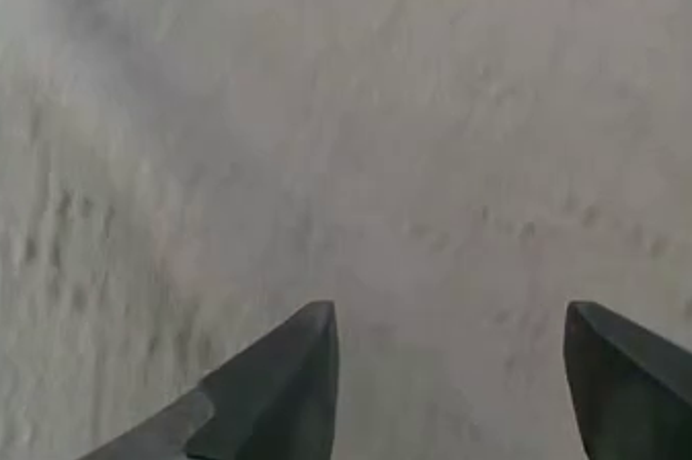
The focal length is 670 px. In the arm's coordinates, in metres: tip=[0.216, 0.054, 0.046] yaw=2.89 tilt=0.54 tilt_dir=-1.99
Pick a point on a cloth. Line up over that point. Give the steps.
Cloth: at (446, 91)
Where the gripper would land: (415, 340)
Gap right in the image ≈ 0.008 m
Gap up in the image ≈ 0.059 m
Image right, in the arm's axes = (cos(yaw), sin(yaw)) = (cos(2.89), sin(2.89)) = (-0.969, 0.249)
Image up, in the arm's axes = (-sin(yaw), cos(yaw)) = (-0.249, -0.969)
Move = gap right × image right + gap up × image up = 0.008 × (-0.969, 0.249) + 0.059 × (-0.249, -0.969) = (-0.022, -0.055) m
Target = tip + move = (0.216, 0.054) + (-0.022, -0.055) = (0.194, -0.001) m
Distance to move = √((-0.022)² + (-0.055)²) = 0.059 m
Lined up to begin with (within 0.02 m)? 0.059 ≥ 0.02, so no
